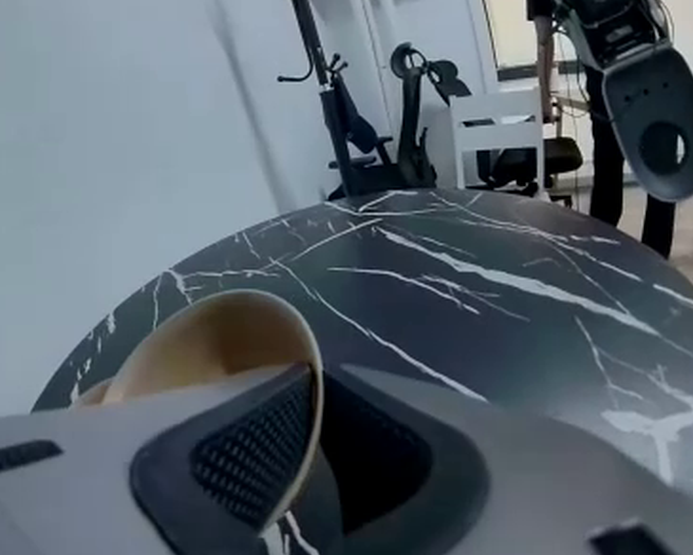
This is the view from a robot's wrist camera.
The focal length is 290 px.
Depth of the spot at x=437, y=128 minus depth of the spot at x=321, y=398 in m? About 1.368 m further away.
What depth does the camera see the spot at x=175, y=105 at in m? The depth is 0.634 m.
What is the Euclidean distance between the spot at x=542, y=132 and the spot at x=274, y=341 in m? Estimated: 1.301 m.
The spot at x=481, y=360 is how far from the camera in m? 0.228 m from the camera.
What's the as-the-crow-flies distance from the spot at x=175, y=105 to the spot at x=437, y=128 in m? 1.379 m
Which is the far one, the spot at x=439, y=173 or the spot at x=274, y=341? It's the spot at x=439, y=173.
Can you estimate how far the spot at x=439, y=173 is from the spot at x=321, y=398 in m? Roughly 1.734 m.
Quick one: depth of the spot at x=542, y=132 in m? Close to 0.943 m.
